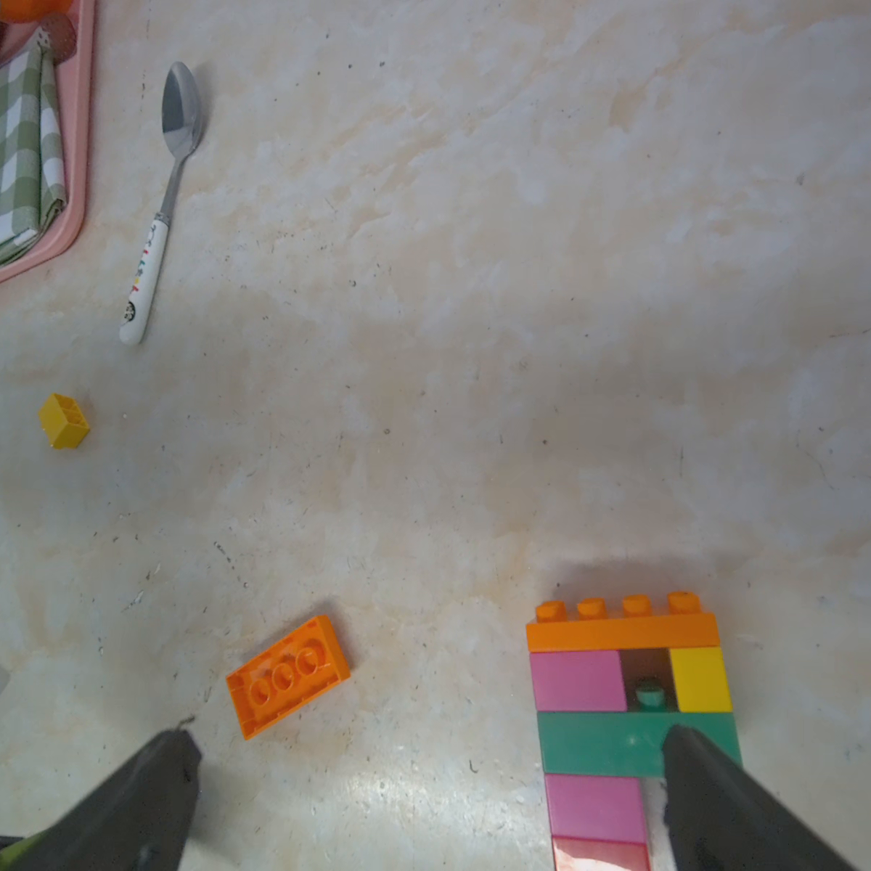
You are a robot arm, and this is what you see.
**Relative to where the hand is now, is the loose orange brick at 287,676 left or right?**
left

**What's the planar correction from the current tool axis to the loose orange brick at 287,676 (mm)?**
left by 73 / down by 112

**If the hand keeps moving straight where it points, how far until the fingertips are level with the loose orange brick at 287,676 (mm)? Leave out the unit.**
113

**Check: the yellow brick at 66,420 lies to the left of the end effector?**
Yep

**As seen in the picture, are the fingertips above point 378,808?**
Yep

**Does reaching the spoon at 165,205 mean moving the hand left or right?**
left

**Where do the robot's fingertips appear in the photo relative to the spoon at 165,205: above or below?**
Below

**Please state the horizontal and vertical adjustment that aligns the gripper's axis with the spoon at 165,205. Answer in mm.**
left by 184 / up by 86

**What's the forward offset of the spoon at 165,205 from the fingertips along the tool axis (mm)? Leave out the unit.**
308

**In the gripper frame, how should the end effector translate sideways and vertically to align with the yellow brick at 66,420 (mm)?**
left by 246 / down by 35

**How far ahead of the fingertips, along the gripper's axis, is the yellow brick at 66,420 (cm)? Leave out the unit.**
24.0

